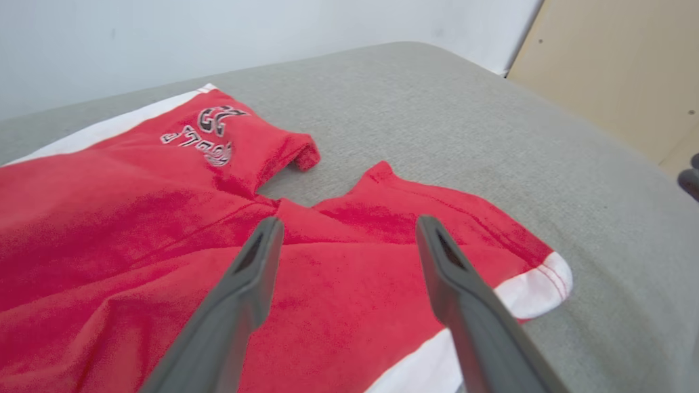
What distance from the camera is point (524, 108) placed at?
41.2 centimetres

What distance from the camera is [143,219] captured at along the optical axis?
0.144 metres

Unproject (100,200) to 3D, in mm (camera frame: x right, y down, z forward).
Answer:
(-104, 2, 135)

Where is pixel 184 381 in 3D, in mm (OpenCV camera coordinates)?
(-29, 32, 58)

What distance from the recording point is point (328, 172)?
0.813 ft

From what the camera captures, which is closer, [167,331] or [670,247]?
[167,331]

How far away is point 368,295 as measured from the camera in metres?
0.165

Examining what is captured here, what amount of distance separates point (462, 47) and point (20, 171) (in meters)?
1.025

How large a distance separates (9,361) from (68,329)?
0.80 inches

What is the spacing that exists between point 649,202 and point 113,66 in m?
0.628

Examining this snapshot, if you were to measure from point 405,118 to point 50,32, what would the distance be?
408 millimetres

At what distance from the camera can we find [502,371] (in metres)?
0.064

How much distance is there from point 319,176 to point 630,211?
283 mm

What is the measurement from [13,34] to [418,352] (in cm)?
49.3

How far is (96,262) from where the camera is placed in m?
0.137

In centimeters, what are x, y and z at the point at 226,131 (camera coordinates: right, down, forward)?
(-8.0, -4.2, 21.3)

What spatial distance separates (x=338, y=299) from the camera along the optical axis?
16.1 centimetres

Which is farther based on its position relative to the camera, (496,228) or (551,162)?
(551,162)

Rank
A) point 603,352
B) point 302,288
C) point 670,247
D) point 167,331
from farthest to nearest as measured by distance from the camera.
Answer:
point 670,247
point 603,352
point 302,288
point 167,331

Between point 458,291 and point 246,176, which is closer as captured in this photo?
point 458,291

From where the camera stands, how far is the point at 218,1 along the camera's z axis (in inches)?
17.51

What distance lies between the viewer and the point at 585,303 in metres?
0.217

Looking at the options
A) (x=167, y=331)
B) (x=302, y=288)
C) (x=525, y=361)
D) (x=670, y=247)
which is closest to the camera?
(x=525, y=361)
